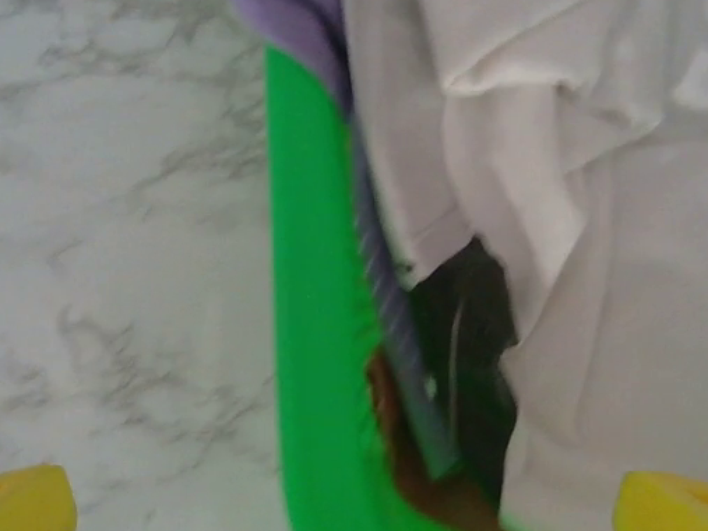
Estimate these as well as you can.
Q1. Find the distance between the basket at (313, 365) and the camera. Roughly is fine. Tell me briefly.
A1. 5 inches.

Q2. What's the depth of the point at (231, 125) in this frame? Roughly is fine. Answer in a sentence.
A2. The point at (231, 125) sits about 10 inches away.

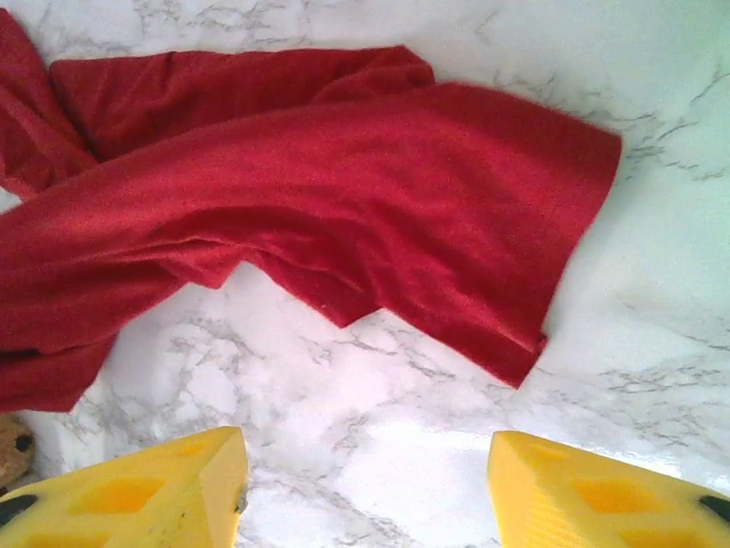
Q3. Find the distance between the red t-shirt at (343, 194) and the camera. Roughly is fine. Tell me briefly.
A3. 10 inches.

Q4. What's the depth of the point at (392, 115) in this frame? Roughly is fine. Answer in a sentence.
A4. The point at (392, 115) sits about 9 inches away.

